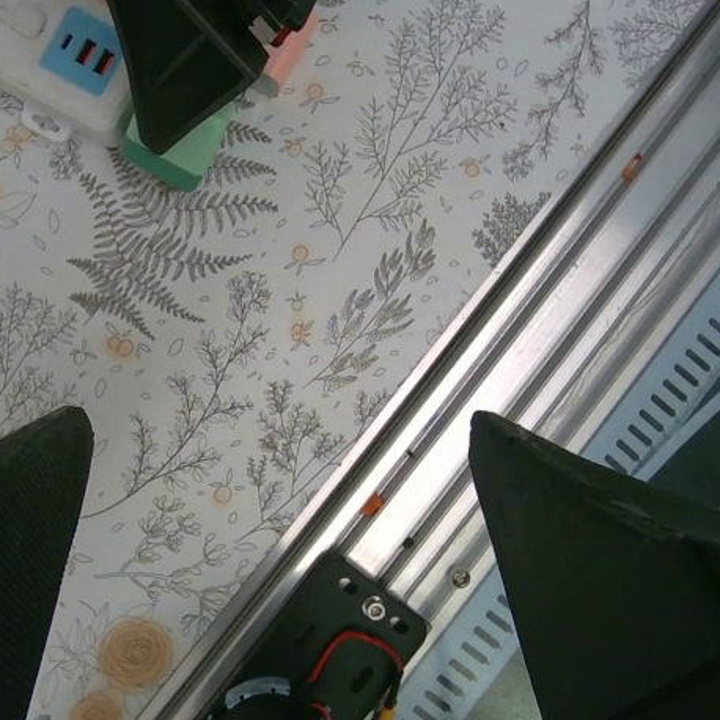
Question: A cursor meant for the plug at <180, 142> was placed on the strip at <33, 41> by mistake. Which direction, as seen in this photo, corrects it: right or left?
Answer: right

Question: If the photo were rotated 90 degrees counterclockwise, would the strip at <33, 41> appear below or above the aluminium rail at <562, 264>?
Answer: below

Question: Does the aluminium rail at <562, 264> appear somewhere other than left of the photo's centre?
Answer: yes

